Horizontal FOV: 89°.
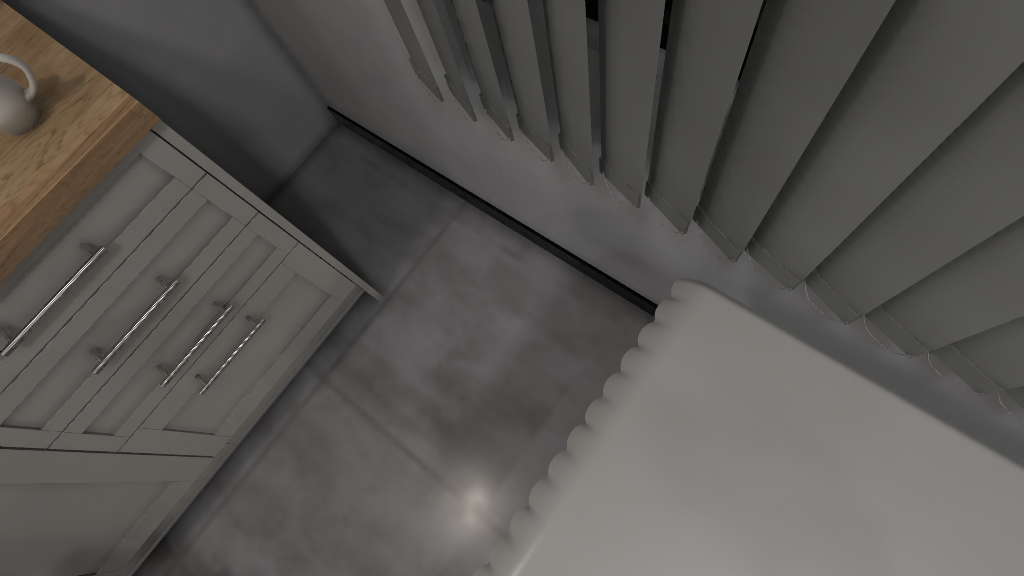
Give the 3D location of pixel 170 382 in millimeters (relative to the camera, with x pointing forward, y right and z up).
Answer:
(1077, -710, -196)

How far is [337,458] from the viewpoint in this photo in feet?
4.676

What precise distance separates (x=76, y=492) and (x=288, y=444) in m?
0.487

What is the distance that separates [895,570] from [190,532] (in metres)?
1.606

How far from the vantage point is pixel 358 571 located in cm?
131.8

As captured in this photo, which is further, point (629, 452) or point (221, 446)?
point (221, 446)

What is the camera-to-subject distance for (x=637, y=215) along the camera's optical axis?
984mm

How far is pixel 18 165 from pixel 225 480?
1042 millimetres

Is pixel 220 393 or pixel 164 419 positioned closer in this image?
pixel 164 419

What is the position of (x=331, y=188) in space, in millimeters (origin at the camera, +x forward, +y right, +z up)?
(1737, -605, 334)

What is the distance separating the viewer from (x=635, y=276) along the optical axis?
4.149 ft

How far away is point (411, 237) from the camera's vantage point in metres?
1.620

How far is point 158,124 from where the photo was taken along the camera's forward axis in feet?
2.582

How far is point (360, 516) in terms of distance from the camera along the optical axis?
4.471ft

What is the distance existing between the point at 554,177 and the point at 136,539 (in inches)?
51.72

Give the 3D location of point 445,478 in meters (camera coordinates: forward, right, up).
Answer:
(1.358, -0.174, -0.499)

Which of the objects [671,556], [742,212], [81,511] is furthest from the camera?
[81,511]

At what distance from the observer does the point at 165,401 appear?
1.093 meters

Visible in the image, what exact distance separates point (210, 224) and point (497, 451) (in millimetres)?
853

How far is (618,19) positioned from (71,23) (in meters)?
1.238

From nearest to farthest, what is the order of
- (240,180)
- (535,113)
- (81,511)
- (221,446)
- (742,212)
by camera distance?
1. (742,212)
2. (535,113)
3. (81,511)
4. (221,446)
5. (240,180)

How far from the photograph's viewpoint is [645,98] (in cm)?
55.5
